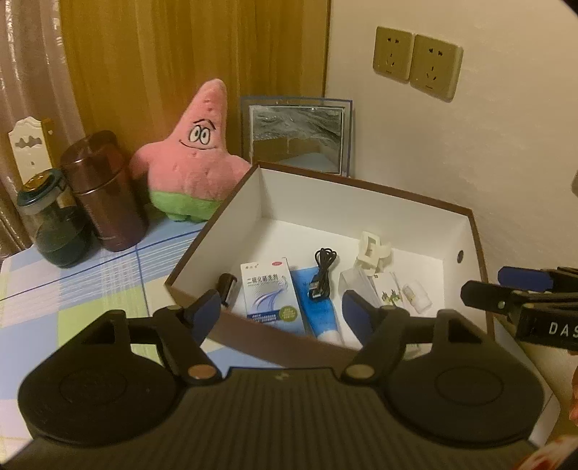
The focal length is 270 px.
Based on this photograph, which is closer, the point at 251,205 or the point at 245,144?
the point at 251,205

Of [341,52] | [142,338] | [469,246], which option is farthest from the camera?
[341,52]

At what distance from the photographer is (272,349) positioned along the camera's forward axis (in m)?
0.257

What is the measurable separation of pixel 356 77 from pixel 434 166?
23.4 centimetres

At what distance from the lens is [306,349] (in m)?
0.226

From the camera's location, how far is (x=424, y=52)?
29.8cm

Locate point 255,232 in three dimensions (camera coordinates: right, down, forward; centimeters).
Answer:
(-4.4, 0.5, 45.1)

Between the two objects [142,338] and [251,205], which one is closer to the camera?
[142,338]

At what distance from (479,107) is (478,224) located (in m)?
0.174

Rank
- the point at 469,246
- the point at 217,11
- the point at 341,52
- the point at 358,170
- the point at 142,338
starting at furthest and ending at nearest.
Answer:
the point at 358,170 > the point at 341,52 > the point at 217,11 > the point at 469,246 > the point at 142,338

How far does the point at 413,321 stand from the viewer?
0.086 metres

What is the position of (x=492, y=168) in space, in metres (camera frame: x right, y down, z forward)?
(0.292, -0.084, 0.282)

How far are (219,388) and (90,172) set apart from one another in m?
0.405

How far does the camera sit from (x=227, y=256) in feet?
1.237

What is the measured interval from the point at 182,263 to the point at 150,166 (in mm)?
228

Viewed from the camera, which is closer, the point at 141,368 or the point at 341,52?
the point at 141,368

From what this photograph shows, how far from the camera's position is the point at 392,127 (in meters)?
0.430

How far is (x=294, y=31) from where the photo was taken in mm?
424

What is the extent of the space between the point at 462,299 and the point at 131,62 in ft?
1.723

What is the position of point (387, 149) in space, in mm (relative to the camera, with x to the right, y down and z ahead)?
(199, -150, 462)

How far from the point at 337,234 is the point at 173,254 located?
0.916 feet

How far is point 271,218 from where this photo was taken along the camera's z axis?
47.9 cm

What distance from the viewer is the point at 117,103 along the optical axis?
35.8cm
